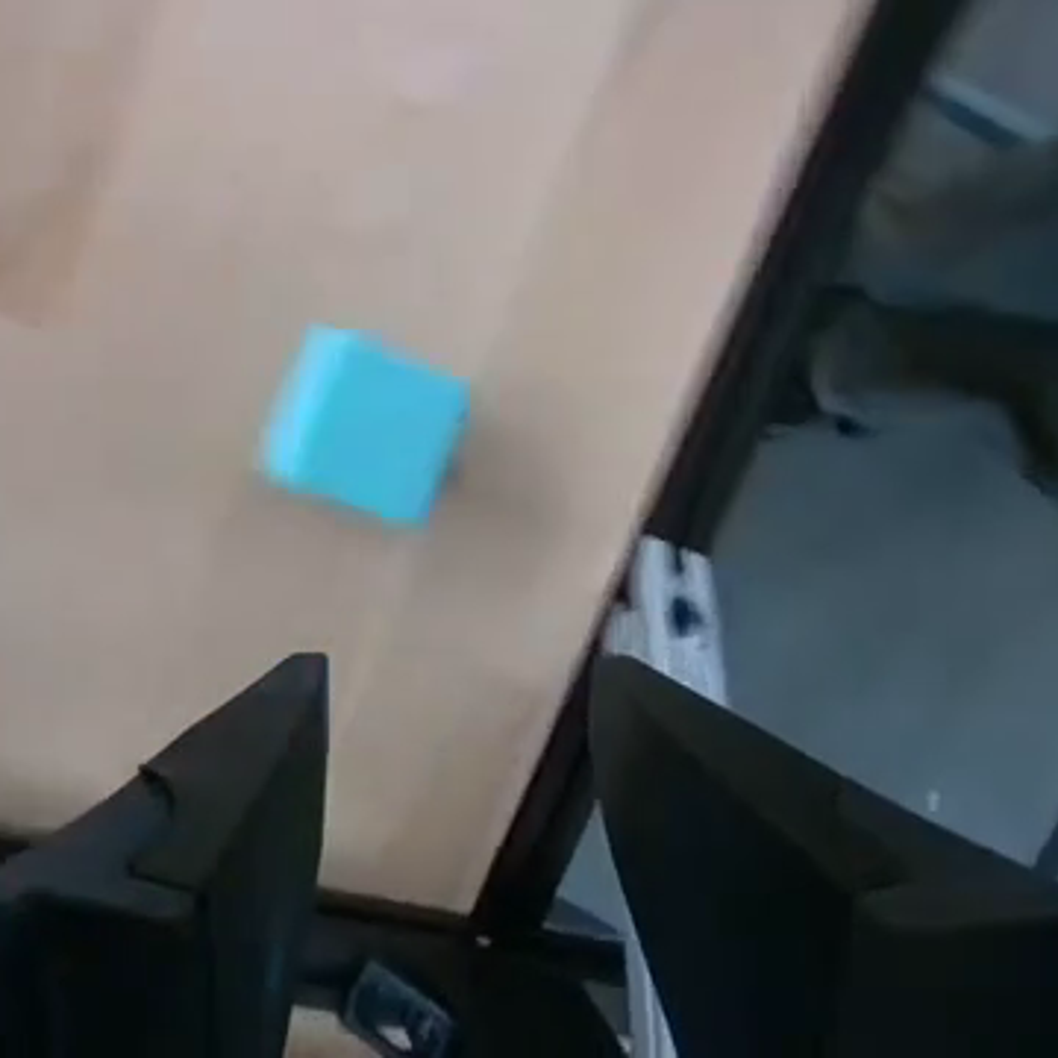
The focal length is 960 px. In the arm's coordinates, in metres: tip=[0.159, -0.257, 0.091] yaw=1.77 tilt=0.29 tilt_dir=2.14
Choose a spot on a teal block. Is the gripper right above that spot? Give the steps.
Teal block: at (365, 424)
Spot straight below the gripper: (303, 505)
Error right in the picture ≈ 0.011 m
Error up in the picture ≈ 0.020 m
Picture right, in the arm's axes = (cos(yaw), sin(yaw)) = (cos(1.77), sin(1.77)) = (-0.198, 0.980)
Picture up, in the arm's axes = (-sin(yaw), cos(yaw)) = (-0.980, -0.198)
Move = error right × picture right + error up × picture up = 0.011 × (-0.198, 0.980) + 0.020 × (-0.980, -0.198) = (-0.022, 0.007) m
New position = tip + move = (0.159, -0.257) + (-0.022, 0.007) = (0.137, -0.250) m
Distance to move = √((-0.022)² + 0.007²) = 0.023 m
Lined up (within 0.02 m)? 0.023 ≥ 0.02, so no
